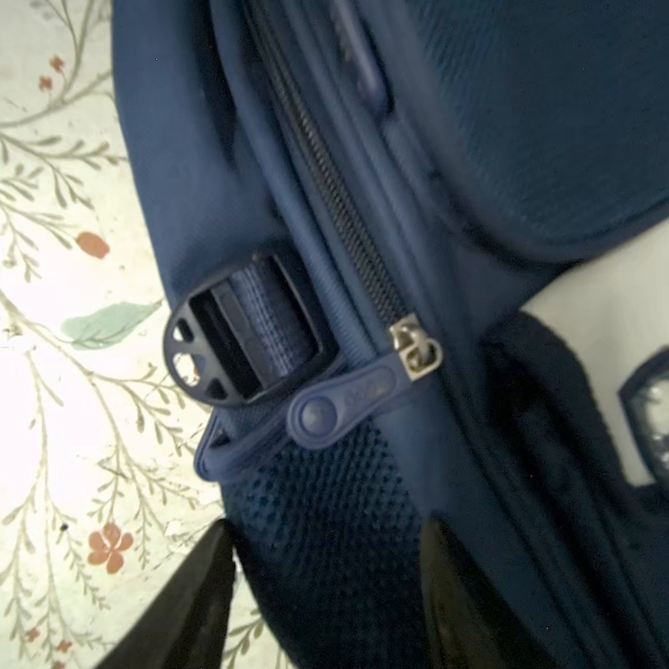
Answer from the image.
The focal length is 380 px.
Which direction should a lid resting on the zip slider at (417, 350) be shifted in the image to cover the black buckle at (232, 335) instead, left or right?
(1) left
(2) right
1

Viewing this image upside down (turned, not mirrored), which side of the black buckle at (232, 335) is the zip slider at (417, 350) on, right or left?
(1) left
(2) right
1

